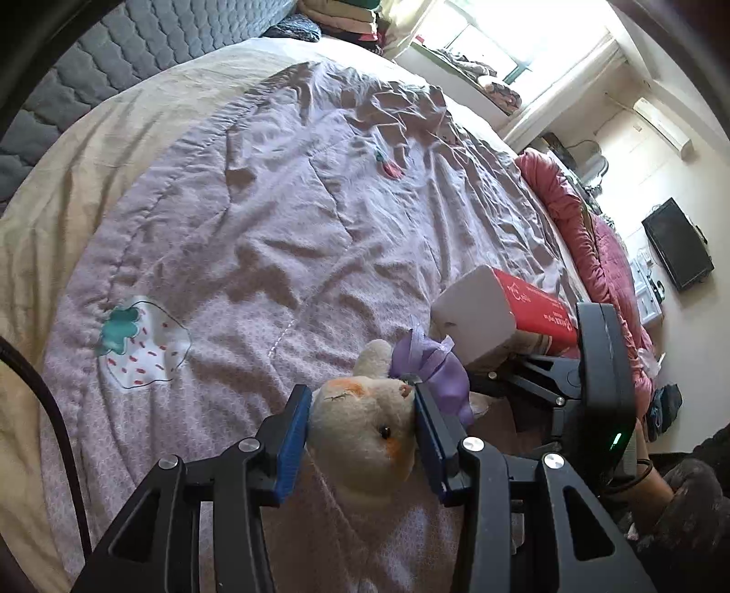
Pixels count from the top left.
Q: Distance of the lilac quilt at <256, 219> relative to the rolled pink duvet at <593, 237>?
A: 143.1 centimeters
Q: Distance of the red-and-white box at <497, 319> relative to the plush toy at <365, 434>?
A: 16.2 centimeters
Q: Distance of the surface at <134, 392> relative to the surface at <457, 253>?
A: 36.9 centimeters
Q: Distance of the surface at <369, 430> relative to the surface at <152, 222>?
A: 19.1 centimeters
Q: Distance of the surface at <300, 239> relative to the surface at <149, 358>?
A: 14.4 centimeters
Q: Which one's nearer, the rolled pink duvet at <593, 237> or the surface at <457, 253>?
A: the surface at <457, 253>
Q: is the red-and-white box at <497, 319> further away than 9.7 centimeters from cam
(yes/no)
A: yes
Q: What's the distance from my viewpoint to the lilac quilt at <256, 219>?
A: 19.8 centimeters
